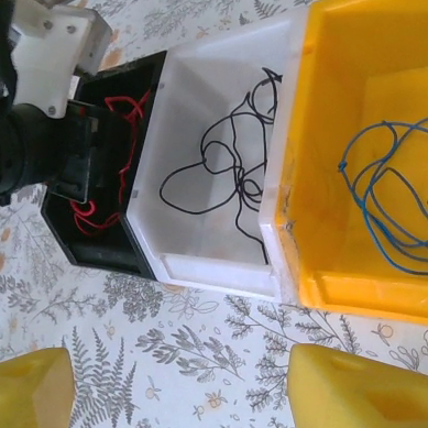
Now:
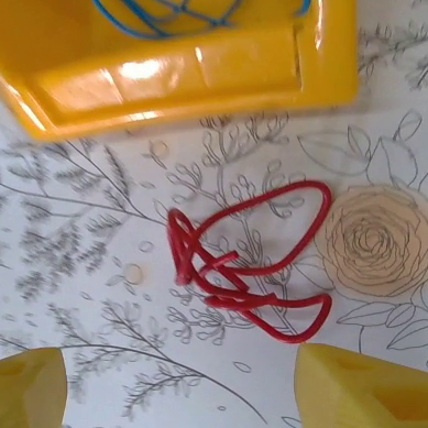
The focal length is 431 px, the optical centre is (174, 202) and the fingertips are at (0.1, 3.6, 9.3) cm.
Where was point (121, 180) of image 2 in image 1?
[350, 344]
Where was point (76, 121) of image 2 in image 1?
[339, 304]
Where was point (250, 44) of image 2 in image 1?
out of view
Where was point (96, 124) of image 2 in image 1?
[352, 310]
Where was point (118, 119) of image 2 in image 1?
[371, 311]
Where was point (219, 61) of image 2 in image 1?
out of view
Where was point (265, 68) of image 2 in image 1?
out of view
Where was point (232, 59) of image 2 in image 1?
out of view
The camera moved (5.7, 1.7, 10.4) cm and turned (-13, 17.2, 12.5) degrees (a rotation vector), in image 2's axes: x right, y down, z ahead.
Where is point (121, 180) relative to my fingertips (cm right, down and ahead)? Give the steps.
In image 1: (350, 344)
Lens distortion: small
Corrected for the turn = (350, 344) rotated by (13, -17.2, -12.5) degrees = (222, 212)
Shift in x = 222 - 121 = 101 px
Pixels from centre = 222 - 174 = 48 px
Depth = (focal length * move right - pixels from centre * move ahead) / shift = (431 * 5.7 - 48 * 10.4) / 101 = (2456.7 - 499.2) / 101 = 1957.5 / 101 = 19.4 cm
Right of the camera = (x - centre x) * depth / focal length = (121 - 174) * 19.4 / 431 = -2.4 cm
Down from the camera = (y - centre y) * depth / focal length = (180 - 202) * 19.4 / 431 = -1.0 cm
Offset = (right, down, depth) - fingertips = (-2.4, -1.0, 19.4) - (0.1, 3.6, 9.3) = (-2.5, -4.6, 10.1) cm
Is that point where the fingertips would close? no
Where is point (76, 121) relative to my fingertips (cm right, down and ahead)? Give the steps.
In image 1: (339, 304)
Lens distortion: small
Corrected for the turn = (339, 304) rotated by (13, -17.2, -12.5) degrees = (207, 180)
Shift in x = 207 - 76 = 131 px
Pixels from centre = 207 - 174 = 33 px
Depth = (focal length * move right - pixels from centre * move ahead) / shift = (431 * 5.7 - 33 * 10.4) / 131 = (2456.7 - 343.2) / 131 = 2113.5 / 131 = 16.1 cm
Right of the camera = (x - centre x) * depth / focal length = (76 - 174) * 16.1 / 431 = -3.7 cm
Down from the camera = (y - centre y) * depth / focal length = (121 - 202) * 16.1 / 431 = -3.0 cm
Offset = (right, down, depth) - fingertips = (-3.7, -3.0, 16.1) - (0.1, 3.6, 9.3) = (-3.8, -6.6, 6.8) cm
Is that point where the fingertips would close? no
